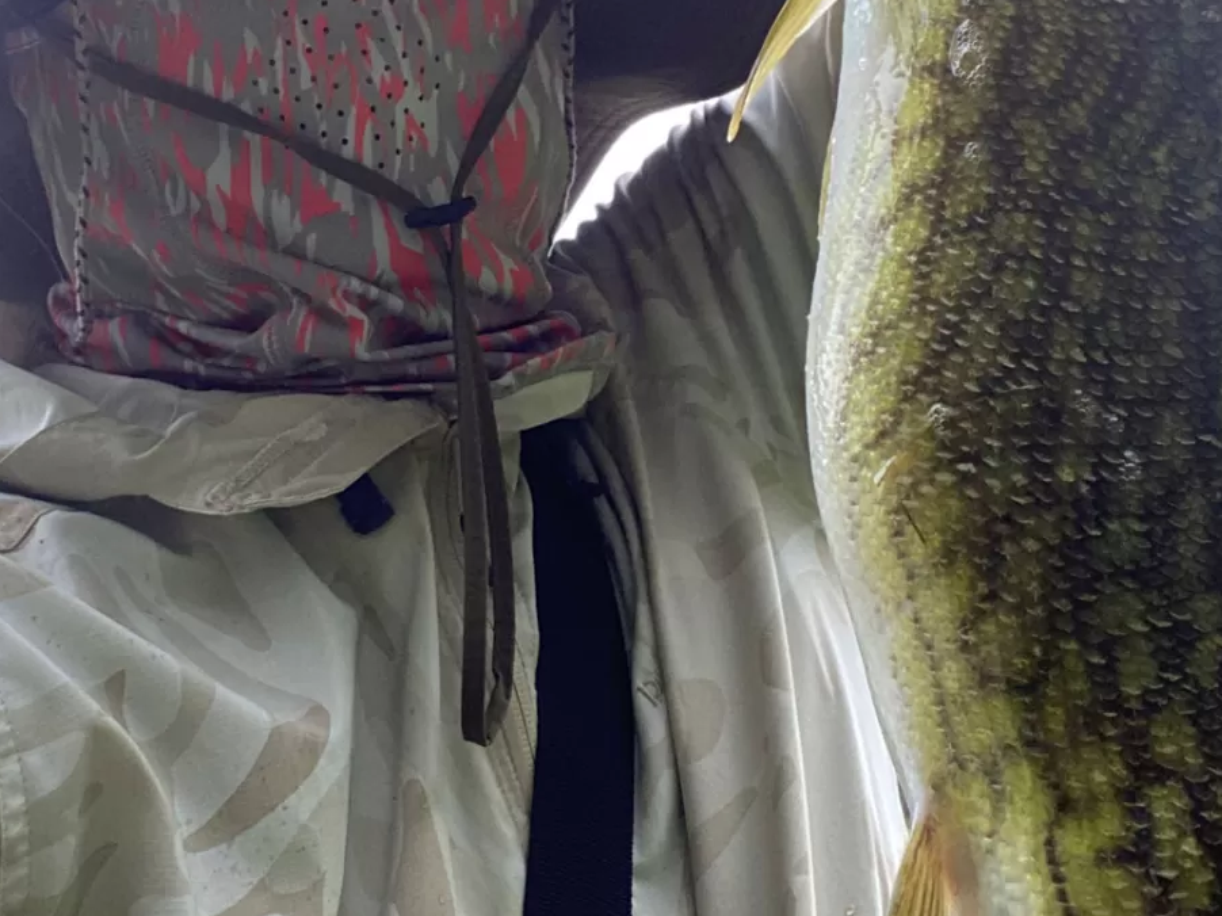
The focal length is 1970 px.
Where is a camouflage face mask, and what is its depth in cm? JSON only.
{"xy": [338, 83], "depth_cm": 58.1}
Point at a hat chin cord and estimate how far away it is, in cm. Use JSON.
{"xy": [458, 310], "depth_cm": 56.3}
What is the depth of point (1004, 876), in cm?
40.8
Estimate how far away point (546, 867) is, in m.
0.51
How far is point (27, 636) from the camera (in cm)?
47.7
